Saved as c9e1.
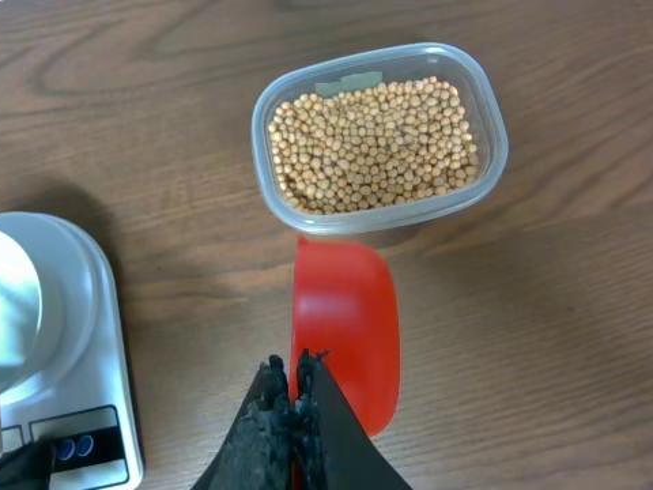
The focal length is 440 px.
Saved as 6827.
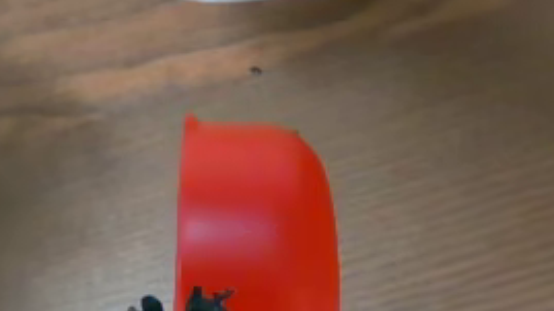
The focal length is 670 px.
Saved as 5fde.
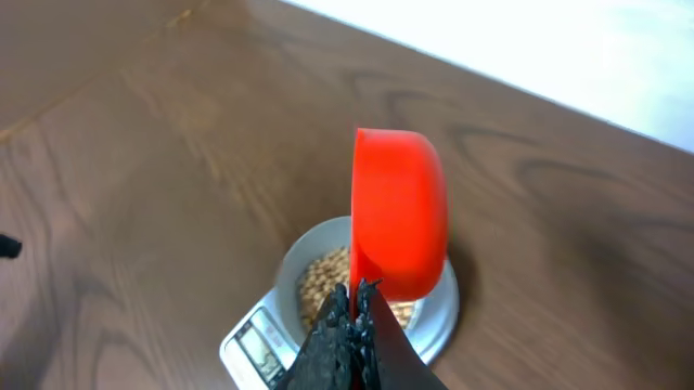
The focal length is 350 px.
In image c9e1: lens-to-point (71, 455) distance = 29.6 centimeters
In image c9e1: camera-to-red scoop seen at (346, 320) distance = 10.9 centimeters
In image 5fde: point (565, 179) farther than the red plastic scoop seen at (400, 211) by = 26.2 centimeters
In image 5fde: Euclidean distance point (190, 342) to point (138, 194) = 25.6 centimeters
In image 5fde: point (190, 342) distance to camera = 37.1 centimeters
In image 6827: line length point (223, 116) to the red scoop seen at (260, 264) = 21.8 centimeters
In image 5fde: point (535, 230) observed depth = 34.4 centimeters
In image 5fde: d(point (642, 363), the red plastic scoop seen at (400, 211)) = 29.8 centimeters
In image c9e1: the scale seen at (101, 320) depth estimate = 30.9 centimeters
